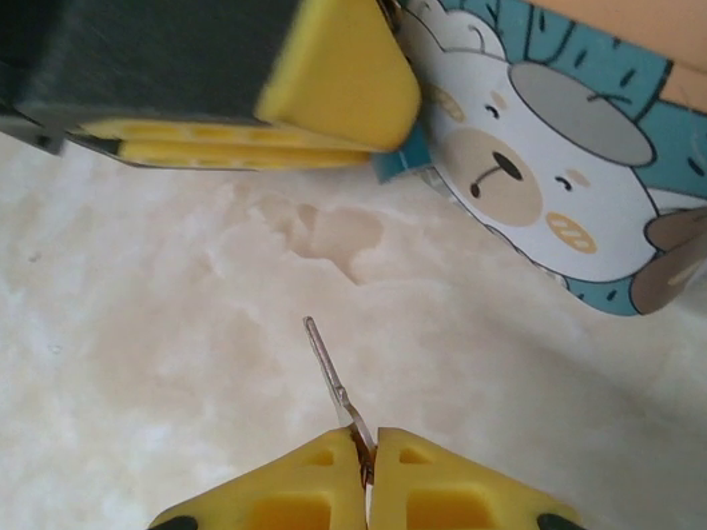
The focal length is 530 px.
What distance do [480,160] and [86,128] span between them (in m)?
0.078

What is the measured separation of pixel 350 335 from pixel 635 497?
0.092 m

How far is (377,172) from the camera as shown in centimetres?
12.6

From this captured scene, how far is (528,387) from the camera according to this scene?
0.150 metres

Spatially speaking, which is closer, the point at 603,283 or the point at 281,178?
the point at 603,283

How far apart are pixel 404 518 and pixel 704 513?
3.99 inches

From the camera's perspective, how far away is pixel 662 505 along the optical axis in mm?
127

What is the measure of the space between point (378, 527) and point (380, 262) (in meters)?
0.129

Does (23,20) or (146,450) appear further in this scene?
(146,450)

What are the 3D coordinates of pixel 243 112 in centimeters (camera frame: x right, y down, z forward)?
(-1.8, -2.5, 8.5)

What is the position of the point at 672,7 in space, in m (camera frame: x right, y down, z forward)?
(0.038, -0.031, 0.062)

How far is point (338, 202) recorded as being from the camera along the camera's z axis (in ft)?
0.674

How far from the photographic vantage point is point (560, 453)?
140 millimetres

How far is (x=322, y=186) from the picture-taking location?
21.2 centimetres

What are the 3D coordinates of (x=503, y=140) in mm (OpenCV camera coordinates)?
(30, -25, 103)

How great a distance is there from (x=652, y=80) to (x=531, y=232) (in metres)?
0.049

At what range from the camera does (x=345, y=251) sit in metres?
0.194

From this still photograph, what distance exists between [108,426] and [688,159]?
7.76 inches

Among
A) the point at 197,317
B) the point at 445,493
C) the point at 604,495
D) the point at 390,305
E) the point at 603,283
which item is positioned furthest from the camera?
the point at 197,317

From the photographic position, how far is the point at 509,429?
147 mm

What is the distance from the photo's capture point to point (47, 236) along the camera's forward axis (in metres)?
0.258

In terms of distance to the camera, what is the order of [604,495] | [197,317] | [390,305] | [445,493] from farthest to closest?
[197,317] > [390,305] > [604,495] > [445,493]

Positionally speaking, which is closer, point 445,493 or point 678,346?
point 445,493
